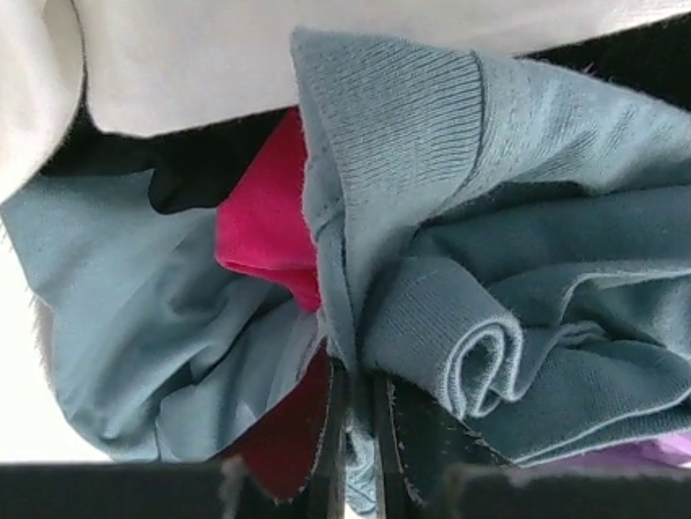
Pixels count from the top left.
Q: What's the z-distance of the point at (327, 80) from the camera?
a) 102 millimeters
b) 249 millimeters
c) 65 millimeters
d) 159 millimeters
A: a
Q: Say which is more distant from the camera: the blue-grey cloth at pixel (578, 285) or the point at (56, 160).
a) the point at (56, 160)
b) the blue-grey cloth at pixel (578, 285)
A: a
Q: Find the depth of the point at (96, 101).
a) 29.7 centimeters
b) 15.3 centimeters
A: b
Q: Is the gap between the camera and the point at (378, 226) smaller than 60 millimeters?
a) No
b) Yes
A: a
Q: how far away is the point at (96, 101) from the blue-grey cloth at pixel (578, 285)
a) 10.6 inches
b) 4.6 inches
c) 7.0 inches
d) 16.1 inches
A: b
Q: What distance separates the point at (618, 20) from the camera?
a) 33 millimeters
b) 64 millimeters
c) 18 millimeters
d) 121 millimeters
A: d
